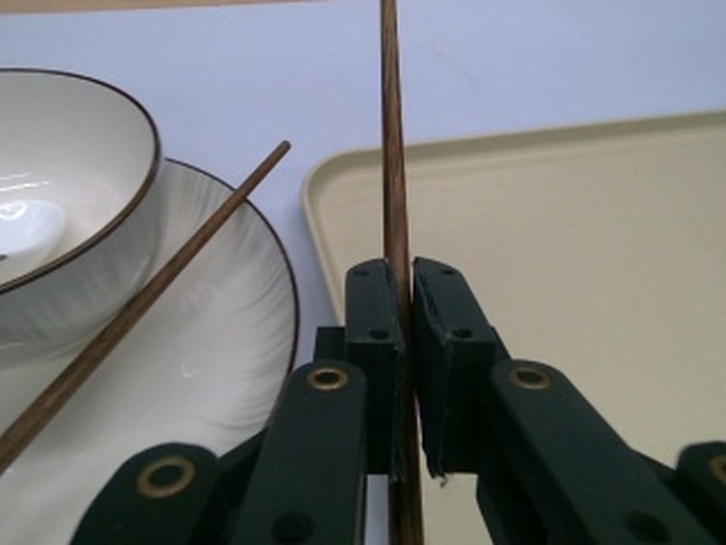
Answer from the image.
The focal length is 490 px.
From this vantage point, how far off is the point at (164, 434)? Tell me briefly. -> Roughly 6.4 inches from the viewpoint.
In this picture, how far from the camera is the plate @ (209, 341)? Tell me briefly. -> It's about 7.4 inches away.
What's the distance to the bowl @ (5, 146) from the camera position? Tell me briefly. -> Around 7.1 inches.
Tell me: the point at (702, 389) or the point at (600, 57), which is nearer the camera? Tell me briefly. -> It looks like the point at (702, 389) is nearer.
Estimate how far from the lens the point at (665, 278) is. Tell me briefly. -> The point at (665, 278) sits about 9.3 inches away.
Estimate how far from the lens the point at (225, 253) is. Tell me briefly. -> Maybe 8.1 inches.
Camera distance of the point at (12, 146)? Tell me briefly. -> Estimated at 7.1 inches.
